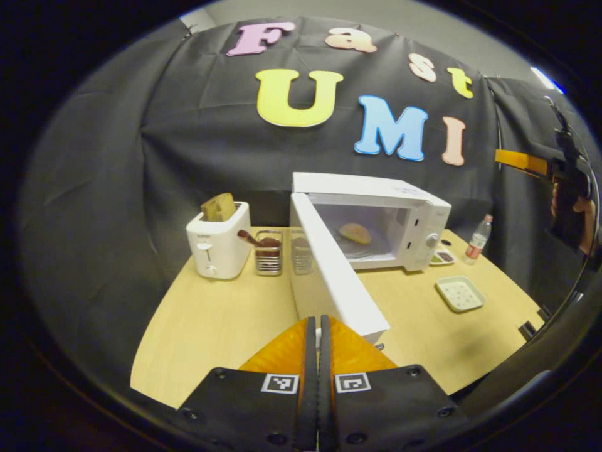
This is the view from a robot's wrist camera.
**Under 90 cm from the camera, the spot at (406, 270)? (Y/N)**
Y

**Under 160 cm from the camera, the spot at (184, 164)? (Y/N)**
Y

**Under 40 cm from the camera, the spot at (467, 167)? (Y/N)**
N

